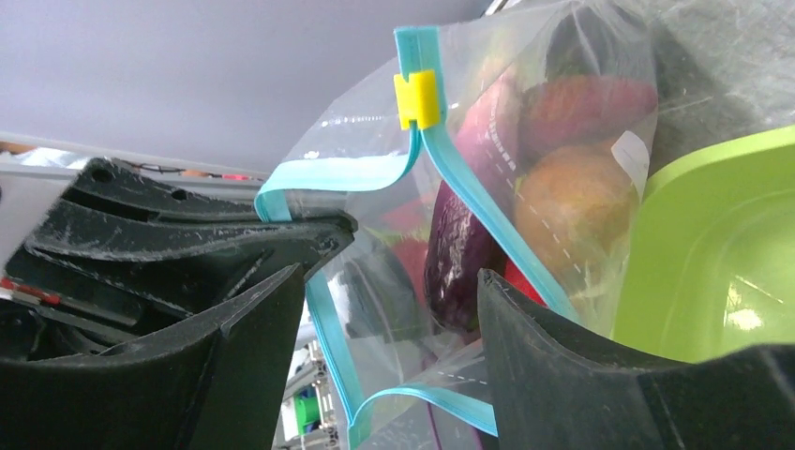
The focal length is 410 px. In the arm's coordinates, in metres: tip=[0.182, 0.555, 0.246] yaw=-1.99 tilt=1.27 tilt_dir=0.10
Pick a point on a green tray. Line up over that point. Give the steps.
Green tray: pixel (708, 294)
Going straight down, the gripper lands at: (620, 271)
Gap right in the image ≈ 0.014 m
Gap up in the image ≈ -0.015 m
Image right, in the arm's axes = (cos(yaw), sin(yaw)) = (cos(-1.99), sin(-1.99)) = (-0.407, -0.913)
Image up, in the arm's axes = (-sin(yaw), cos(yaw)) = (0.913, -0.407)
Move = gap right · image right + gap up · image up = 0.014 · (-0.407, -0.913) + (-0.015) · (0.913, -0.407) = (-0.019, -0.007) m
New position = tip + move = (0.182, 0.555) + (-0.019, -0.007) = (0.163, 0.548) m
Length of the move = √((-0.019)² + (-0.007)²) = 0.02025 m
Lined up before moving (within 0.02 m)? 0.02025 ≥ 0.02, so no
